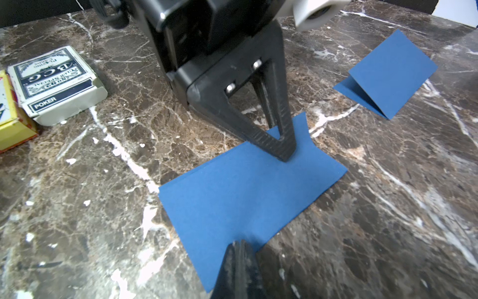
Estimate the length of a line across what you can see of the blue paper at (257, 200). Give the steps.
Physical span ≈ 12.4 cm
Edge pixels: (181, 240), (334, 160)
Apparent span = sqrt((334 - 181)^2 + (240 - 160)^2) = 173 px
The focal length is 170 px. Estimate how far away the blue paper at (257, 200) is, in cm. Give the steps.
Depth = focal length * physical span / apparent span = 170 * 12.4 / 173 = 12.2 cm
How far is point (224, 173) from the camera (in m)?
0.117
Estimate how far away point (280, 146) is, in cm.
11.5
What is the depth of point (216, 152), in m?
0.142
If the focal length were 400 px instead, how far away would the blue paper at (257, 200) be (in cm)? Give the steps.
Depth = focal length * physical span / apparent span = 400 * 12.4 / 173 = 28.7 cm
